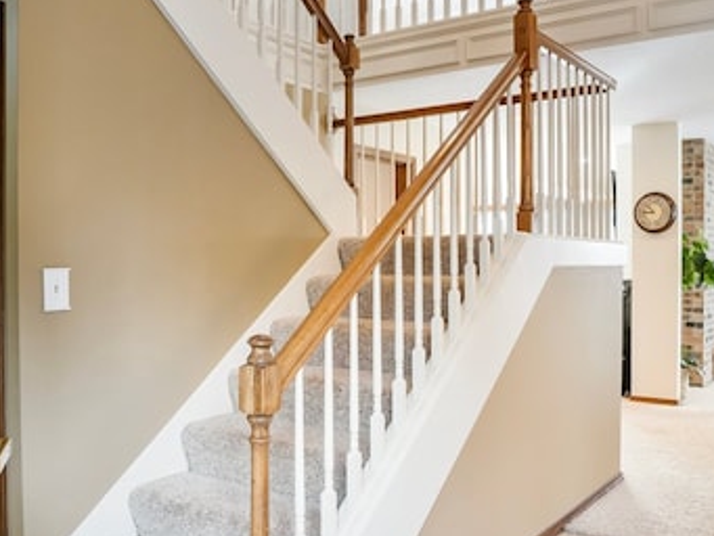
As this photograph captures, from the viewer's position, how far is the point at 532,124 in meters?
3.04

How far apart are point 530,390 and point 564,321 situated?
1.53ft

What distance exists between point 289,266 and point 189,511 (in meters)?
1.23

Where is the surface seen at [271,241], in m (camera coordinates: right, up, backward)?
(-0.38, 0.12, -3.16)

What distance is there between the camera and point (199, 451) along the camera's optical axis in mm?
2675

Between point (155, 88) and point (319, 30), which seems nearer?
point (155, 88)

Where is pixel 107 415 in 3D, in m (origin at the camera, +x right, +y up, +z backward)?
(-0.88, -0.52, -2.51)

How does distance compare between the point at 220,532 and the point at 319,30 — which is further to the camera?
the point at 319,30

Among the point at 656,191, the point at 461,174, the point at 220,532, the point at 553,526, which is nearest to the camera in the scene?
the point at 220,532

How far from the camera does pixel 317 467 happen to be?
7.67ft

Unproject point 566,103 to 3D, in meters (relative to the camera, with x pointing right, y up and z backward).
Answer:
(1.01, 0.79, -3.44)

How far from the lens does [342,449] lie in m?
2.40

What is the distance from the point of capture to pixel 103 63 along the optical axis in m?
2.51

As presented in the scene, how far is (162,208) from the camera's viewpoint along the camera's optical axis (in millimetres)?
2693

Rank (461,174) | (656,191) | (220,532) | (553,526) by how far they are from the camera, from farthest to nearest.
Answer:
(656,191), (553,526), (461,174), (220,532)

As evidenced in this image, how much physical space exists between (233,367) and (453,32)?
277 centimetres

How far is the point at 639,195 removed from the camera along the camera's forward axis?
640cm

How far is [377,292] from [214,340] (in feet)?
3.35

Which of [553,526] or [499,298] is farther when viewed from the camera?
[553,526]

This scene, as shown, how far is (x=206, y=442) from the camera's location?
2648 millimetres

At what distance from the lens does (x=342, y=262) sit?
138 inches

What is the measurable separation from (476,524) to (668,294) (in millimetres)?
4373

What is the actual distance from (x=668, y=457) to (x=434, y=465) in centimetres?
296
